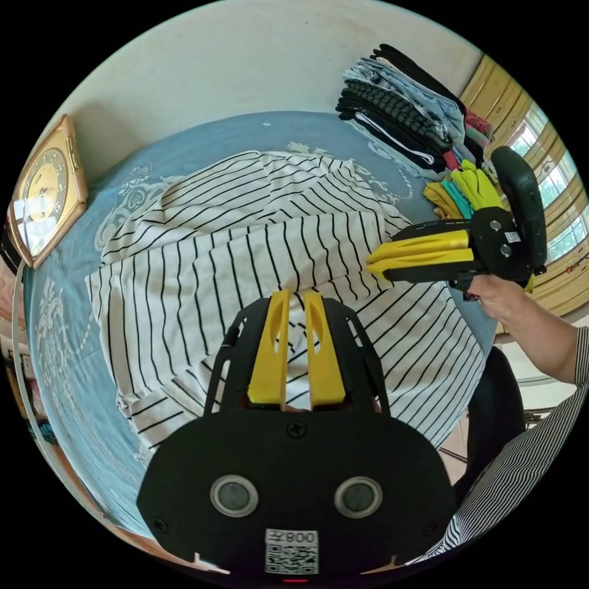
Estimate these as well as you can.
[request] If you measured from the camera, would the spot at 335,377 or the spot at 241,277 be closer?
[reply] the spot at 335,377
[request] Say the depth of the spot at 162,312. Give it in cm.
[reply] 18.2 cm
[request] Give me the depth of the spot at 369,178. Give it in cm.
[reply] 34.3 cm
[request] Can you tell me which is farther away, the spot at 343,224 or the spot at 177,301?
[reply] the spot at 343,224
[request] So how far away from us is the spot at 319,192 in this picture, in cm?
[reply] 28.2 cm
